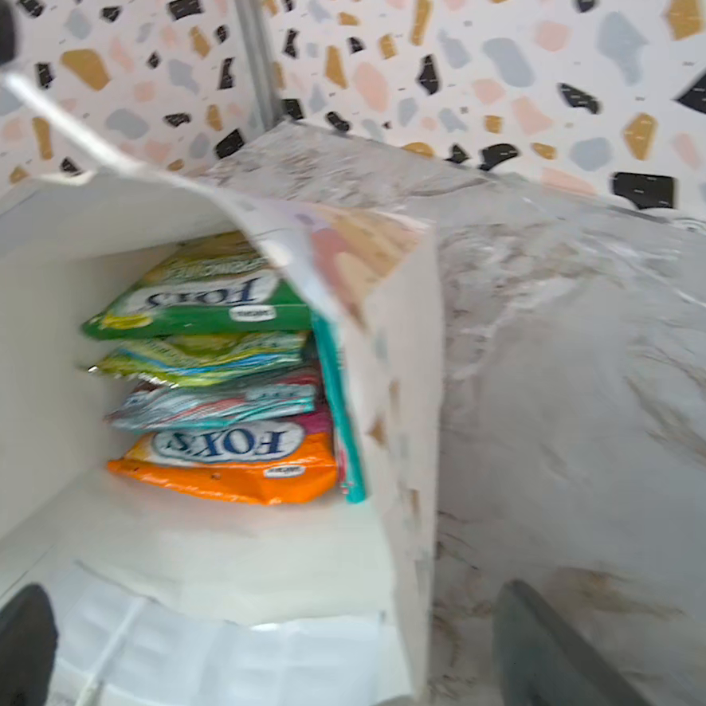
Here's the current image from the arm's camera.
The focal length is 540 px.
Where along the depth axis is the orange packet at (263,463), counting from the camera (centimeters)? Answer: 30.5 centimeters
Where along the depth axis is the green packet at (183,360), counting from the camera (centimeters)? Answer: 31.4 centimeters
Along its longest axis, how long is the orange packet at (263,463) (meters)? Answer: 0.122 meters
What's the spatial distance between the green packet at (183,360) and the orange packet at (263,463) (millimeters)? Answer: 72 millimeters
